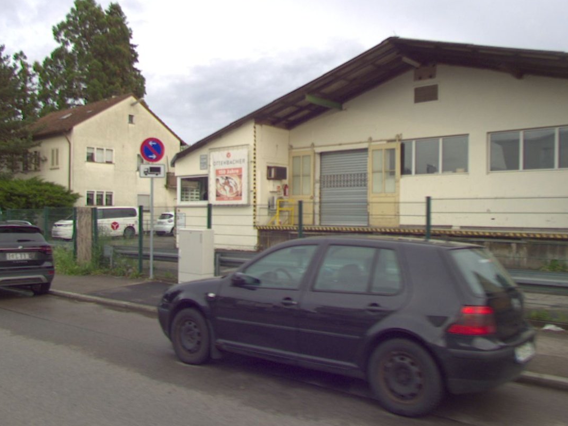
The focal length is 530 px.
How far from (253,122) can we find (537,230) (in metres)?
10.5

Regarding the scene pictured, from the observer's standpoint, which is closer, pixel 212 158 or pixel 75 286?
pixel 75 286

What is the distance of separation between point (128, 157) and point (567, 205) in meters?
27.9

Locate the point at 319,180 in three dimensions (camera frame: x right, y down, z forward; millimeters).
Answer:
(1406, -1260, 21311)

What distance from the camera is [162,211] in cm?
3814

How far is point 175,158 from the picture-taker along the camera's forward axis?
3910cm

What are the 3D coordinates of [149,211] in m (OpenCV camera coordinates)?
(-9.55, -0.12, 37.29)

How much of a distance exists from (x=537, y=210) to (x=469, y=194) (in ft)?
6.72

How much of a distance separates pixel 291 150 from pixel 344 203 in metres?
3.15

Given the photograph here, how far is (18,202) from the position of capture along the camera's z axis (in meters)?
28.9

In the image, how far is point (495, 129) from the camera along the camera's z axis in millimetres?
16741

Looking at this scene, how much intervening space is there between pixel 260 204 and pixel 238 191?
3.21ft

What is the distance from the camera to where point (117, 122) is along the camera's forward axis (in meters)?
35.2

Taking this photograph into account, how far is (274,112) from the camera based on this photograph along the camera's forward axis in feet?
64.2

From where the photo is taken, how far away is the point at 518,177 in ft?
53.5

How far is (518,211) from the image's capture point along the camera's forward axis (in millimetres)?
16312

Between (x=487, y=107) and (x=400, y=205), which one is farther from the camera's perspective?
(x=400, y=205)

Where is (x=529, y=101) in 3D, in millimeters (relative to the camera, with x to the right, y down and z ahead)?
(7349, -3257, 16137)

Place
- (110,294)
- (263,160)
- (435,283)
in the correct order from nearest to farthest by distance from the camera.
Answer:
1. (435,283)
2. (110,294)
3. (263,160)

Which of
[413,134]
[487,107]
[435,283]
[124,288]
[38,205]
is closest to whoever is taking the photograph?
[435,283]

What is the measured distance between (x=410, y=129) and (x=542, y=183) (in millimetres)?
4618

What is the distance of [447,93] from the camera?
17720 mm

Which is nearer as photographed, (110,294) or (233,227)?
(110,294)
